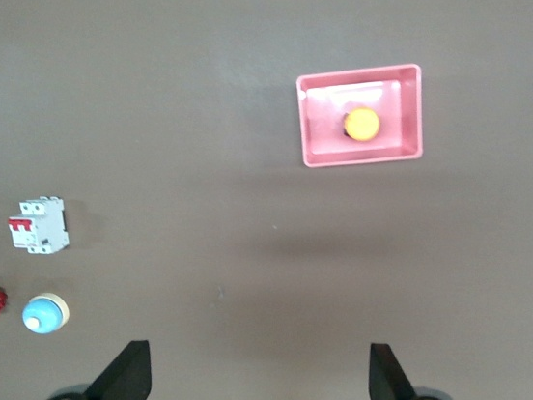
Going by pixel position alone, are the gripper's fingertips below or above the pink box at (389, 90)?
below
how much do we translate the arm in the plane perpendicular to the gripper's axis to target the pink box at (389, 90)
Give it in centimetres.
right by 15.1, up by 19.0
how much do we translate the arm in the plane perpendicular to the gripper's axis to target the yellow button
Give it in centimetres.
right by 10.0, up by 13.6
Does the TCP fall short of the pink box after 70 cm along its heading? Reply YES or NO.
NO
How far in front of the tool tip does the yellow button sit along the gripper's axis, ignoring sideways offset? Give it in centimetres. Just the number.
29.2
